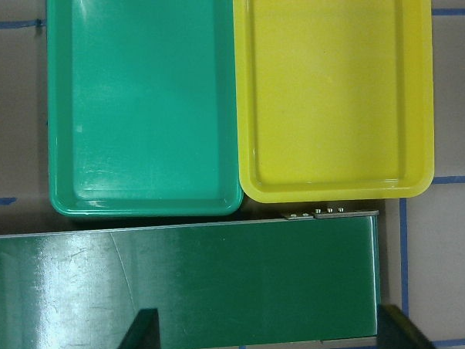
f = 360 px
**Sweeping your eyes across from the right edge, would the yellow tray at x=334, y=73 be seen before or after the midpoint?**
Before

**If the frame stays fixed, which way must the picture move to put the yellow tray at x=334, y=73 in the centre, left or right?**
Left

